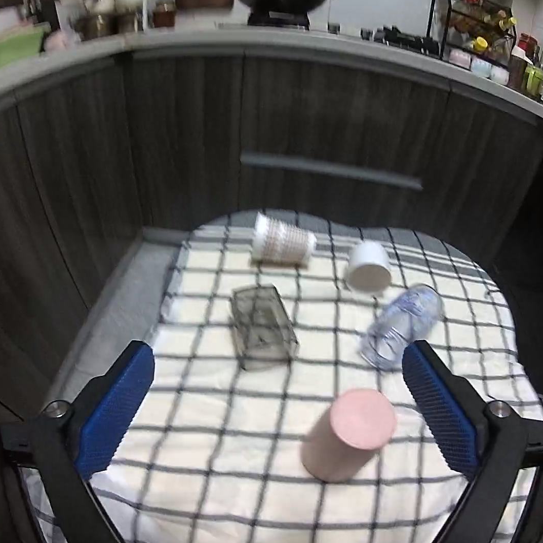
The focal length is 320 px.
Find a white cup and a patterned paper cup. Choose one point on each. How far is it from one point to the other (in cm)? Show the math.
White cup: pixel (367, 267), depth ≈ 43.6 cm
Patterned paper cup: pixel (282, 244), depth ≈ 47.5 cm
Offset in the image plane ≈ 12.4 cm
Depth offset = 47.5 - 43.6 = 3.9 cm
Straight-line distance = √(offset in the image plane² + depth offset²) = √(12.4² + 3.9²) = 13.0 cm
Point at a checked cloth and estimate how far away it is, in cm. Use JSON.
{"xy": [220, 472], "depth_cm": 26.3}
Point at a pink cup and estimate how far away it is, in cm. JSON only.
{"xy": [346, 434], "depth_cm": 21.4}
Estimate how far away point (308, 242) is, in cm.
48.3
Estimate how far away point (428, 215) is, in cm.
100.3
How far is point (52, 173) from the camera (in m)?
0.583
